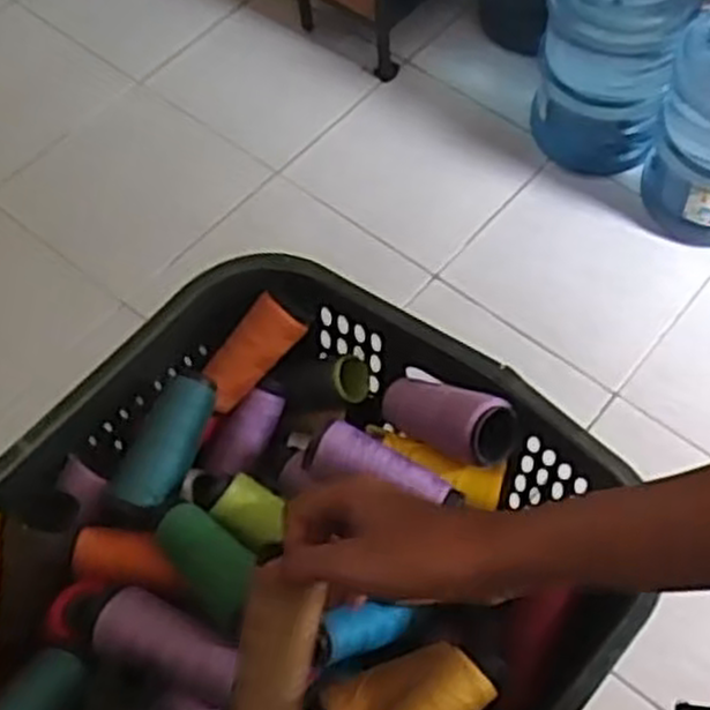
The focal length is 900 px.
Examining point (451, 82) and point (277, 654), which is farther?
point (451, 82)

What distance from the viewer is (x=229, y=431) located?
732 mm

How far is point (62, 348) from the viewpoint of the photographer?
1612 millimetres

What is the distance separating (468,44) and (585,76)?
1.072 feet

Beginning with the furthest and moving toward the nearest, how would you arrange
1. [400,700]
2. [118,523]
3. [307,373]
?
[307,373] → [118,523] → [400,700]

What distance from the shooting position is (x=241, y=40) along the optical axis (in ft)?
6.129

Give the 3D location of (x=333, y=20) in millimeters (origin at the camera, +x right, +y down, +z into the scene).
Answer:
(-39, -684, 1915)

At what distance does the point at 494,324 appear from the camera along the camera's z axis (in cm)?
158.4

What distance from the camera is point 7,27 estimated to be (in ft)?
6.030

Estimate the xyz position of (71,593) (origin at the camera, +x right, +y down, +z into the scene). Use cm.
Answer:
(-18.9, 16.1, 61.6)

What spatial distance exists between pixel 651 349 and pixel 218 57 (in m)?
1.011

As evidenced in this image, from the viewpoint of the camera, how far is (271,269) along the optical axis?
0.721 metres

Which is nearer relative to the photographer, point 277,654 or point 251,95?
point 277,654

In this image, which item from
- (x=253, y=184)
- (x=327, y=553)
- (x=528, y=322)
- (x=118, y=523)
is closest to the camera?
(x=327, y=553)

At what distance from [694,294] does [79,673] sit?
4.336ft

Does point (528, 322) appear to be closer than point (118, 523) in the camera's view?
No

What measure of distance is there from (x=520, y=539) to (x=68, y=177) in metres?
1.582

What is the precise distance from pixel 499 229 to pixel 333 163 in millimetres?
339

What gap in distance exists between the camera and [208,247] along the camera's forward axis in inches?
63.86

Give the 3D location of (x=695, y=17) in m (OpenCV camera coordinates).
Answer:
(0.562, -0.555, 1.475)

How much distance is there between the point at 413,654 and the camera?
60.1 cm

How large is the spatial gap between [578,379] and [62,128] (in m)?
1.082

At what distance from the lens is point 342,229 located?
1656 mm
